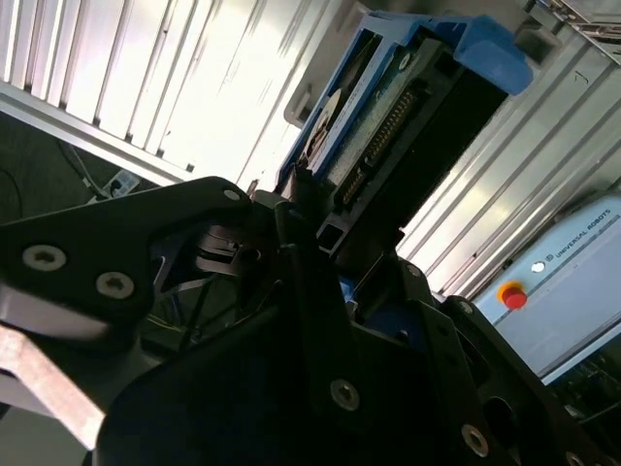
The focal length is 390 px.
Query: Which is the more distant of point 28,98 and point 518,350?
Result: point 518,350
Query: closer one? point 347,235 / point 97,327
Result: point 97,327
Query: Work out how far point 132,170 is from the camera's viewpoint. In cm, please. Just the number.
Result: 48.7
